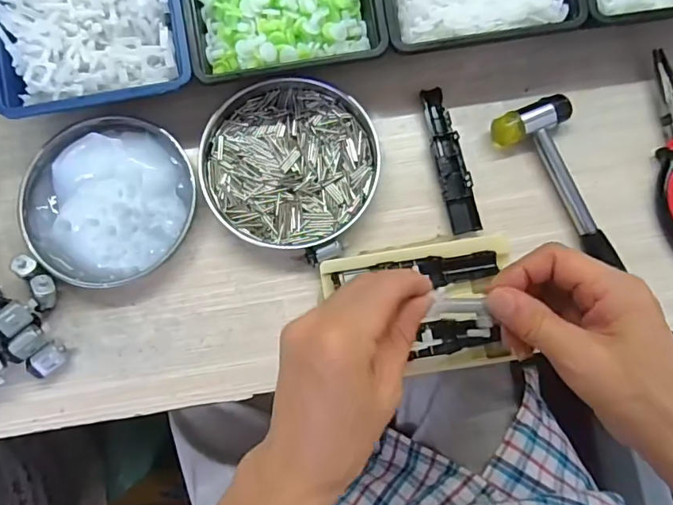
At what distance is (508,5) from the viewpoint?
14.53 inches

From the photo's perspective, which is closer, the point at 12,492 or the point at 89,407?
the point at 89,407

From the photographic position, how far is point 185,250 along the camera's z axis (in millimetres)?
386

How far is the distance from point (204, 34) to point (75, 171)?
0.472 ft

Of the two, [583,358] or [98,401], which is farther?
[98,401]

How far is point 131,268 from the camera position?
35.5 centimetres

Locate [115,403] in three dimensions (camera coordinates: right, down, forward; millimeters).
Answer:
(-164, 110, 359)

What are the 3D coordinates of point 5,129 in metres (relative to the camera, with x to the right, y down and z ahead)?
(-0.277, -0.103, 0.389)

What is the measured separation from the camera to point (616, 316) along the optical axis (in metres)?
0.273

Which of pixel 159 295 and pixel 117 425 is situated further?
pixel 117 425

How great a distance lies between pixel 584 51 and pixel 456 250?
214mm

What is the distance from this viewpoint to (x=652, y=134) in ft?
1.344

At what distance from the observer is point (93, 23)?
351mm

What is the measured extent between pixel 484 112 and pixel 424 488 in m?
0.331

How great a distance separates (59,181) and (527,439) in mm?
447

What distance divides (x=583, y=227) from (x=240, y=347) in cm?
27.6

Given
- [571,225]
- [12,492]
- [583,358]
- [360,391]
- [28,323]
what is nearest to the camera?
[360,391]

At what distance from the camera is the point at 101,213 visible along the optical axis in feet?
1.169

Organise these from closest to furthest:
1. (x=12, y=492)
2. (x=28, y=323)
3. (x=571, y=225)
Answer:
(x=28, y=323), (x=571, y=225), (x=12, y=492)

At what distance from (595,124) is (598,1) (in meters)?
0.092

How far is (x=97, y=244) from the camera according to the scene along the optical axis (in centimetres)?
35.8

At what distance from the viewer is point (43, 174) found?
0.375 meters

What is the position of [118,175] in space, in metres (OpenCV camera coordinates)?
(-0.164, -0.058, 0.357)
